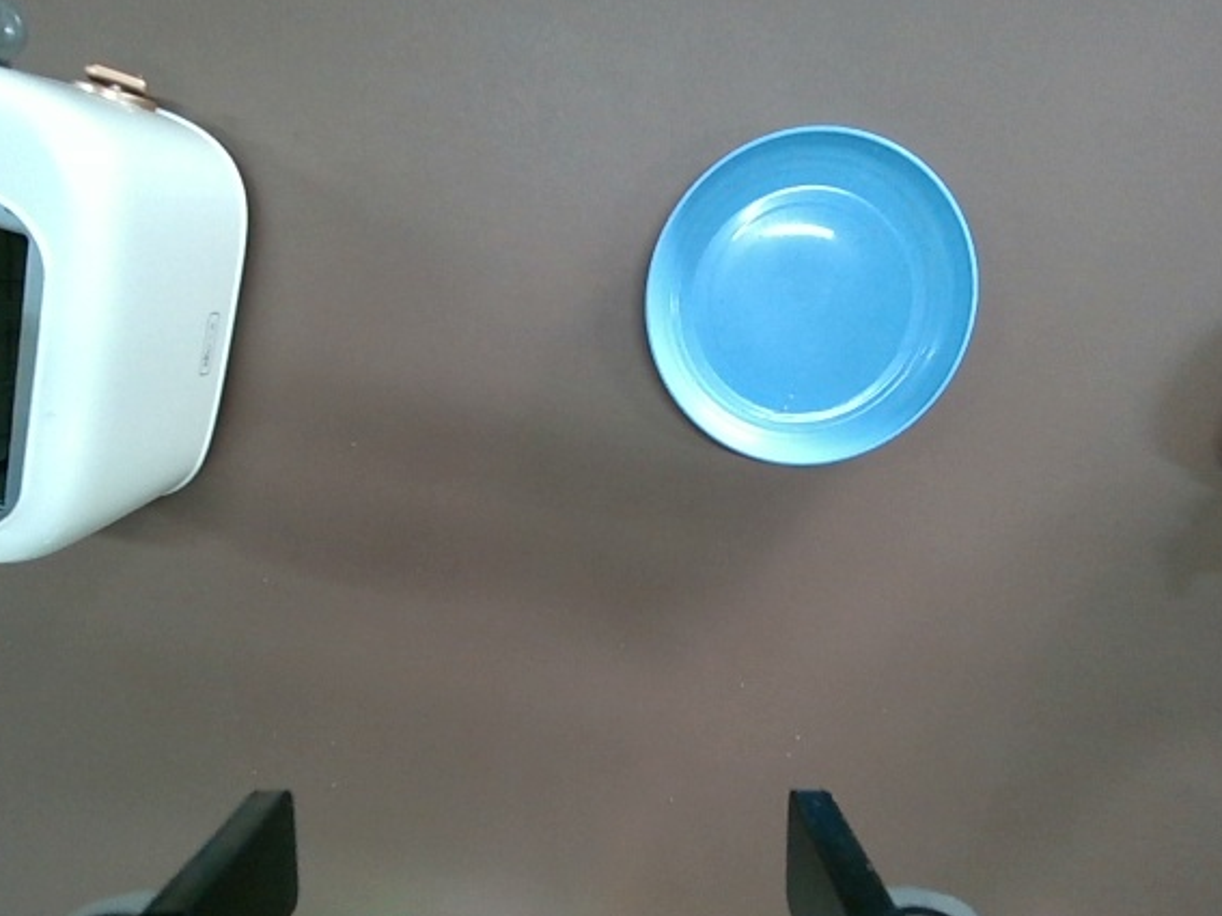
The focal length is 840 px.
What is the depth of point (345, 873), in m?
0.64
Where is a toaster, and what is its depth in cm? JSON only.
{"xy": [76, 214], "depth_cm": 35.1}
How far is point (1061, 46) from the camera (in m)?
0.48
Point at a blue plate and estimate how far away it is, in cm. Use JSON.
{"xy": [813, 276], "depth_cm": 51.3}
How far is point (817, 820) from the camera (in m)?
0.14
